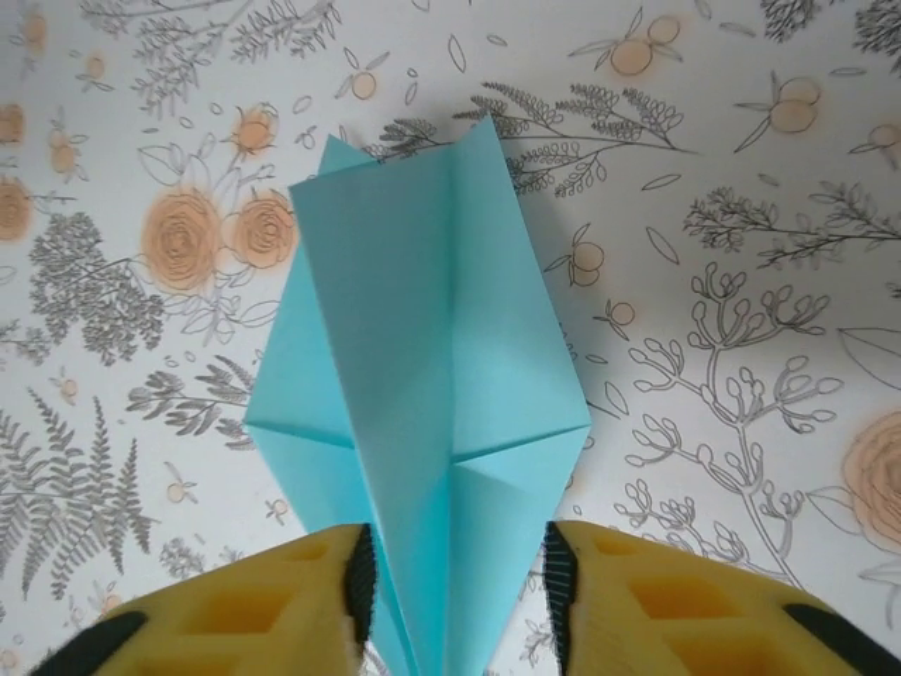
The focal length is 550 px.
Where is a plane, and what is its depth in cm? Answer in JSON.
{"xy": [423, 380], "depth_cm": 16.5}
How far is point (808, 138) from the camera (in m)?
0.149
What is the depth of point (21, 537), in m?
0.262
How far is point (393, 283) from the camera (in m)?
0.151
